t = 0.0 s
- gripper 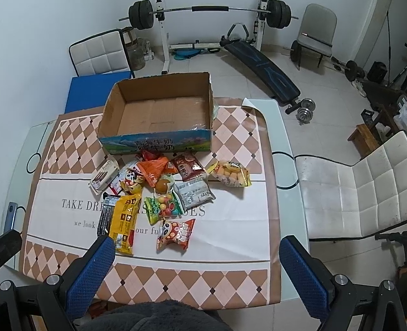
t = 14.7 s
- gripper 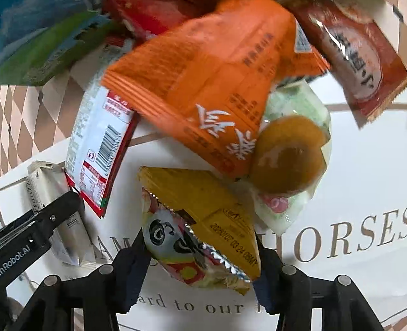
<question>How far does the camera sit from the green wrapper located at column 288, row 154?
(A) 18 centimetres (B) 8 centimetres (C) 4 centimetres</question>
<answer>(B)</answer>
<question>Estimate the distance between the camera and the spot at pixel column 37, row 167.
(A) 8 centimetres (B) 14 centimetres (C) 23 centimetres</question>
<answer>(B)</answer>
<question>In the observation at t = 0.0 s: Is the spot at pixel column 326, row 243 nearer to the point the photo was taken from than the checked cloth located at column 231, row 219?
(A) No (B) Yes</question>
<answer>(A)</answer>
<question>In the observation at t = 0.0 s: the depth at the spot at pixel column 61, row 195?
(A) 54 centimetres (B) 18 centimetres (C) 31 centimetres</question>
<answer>(A)</answer>
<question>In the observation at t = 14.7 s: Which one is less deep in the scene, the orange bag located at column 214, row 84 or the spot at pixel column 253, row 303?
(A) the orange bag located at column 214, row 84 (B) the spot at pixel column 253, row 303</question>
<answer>(A)</answer>
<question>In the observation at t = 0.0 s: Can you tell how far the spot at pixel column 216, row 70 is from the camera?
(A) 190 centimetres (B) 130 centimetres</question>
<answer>(A)</answer>
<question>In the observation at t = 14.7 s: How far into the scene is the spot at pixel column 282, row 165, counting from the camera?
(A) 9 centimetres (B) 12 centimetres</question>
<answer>(A)</answer>
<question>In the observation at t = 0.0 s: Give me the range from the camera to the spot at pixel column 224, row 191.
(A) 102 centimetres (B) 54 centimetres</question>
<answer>(B)</answer>
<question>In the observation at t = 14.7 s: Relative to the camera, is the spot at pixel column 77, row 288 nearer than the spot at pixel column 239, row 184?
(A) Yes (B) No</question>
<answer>(A)</answer>
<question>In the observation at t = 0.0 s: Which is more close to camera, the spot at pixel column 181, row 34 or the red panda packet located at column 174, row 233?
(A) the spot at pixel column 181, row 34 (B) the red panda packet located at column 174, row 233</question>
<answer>(B)</answer>
